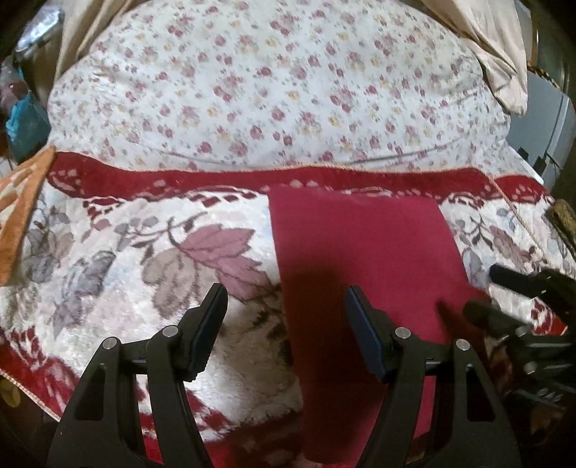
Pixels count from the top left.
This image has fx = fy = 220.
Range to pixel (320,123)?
41.5 centimeters.
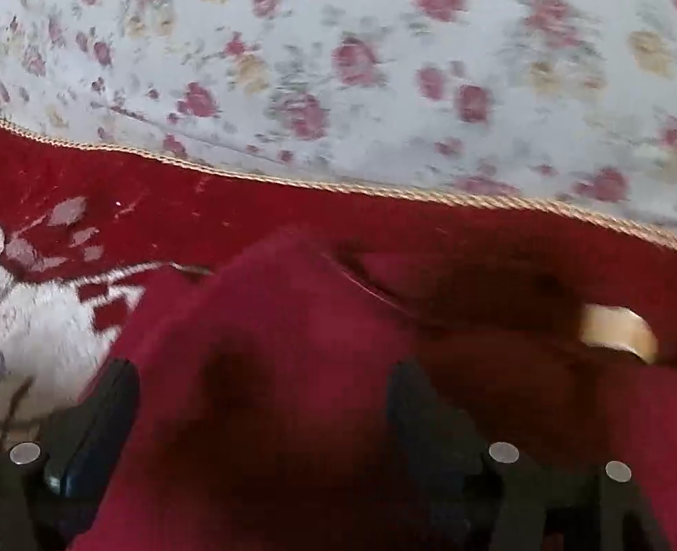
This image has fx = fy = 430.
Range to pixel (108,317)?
19.5 centimeters.
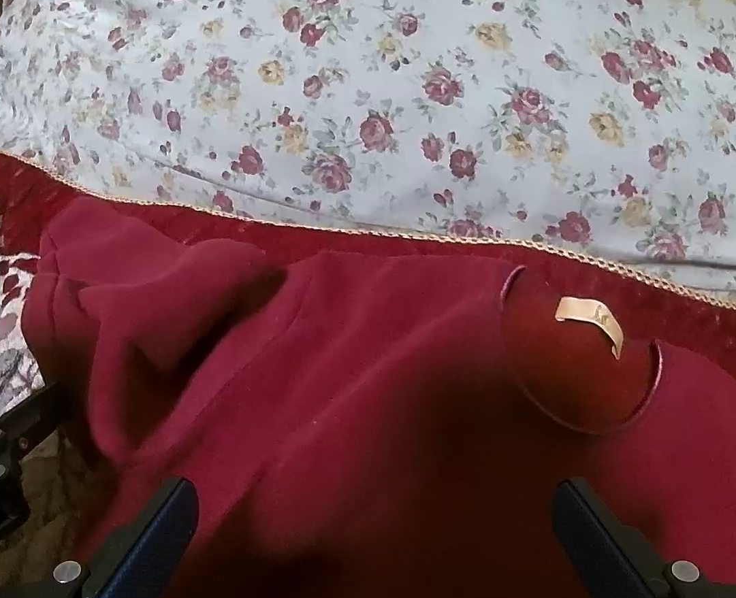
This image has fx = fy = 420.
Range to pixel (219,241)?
22.1 centimeters.
